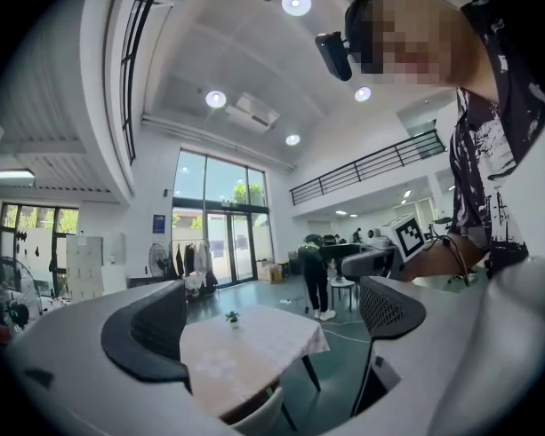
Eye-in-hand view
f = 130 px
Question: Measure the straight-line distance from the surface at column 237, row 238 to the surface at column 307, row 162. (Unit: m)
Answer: 4.67 m.

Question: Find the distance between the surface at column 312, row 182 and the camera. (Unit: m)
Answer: 5.78 m.

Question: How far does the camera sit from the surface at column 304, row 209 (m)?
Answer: 6.08 m.

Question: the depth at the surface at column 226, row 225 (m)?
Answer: 4.48 m.

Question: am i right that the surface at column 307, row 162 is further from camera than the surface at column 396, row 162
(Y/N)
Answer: Y.

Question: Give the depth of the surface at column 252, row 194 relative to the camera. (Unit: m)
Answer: 5.50 m.

